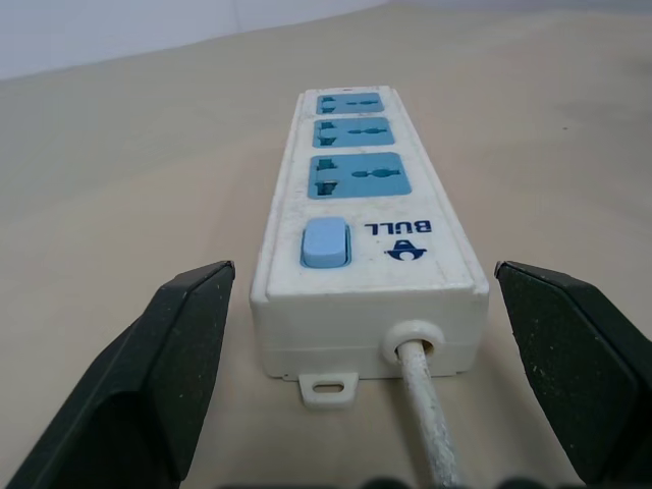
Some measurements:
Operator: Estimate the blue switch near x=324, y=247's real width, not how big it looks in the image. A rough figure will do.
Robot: 0.01 m.
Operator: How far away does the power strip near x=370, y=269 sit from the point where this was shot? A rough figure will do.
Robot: 0.10 m.
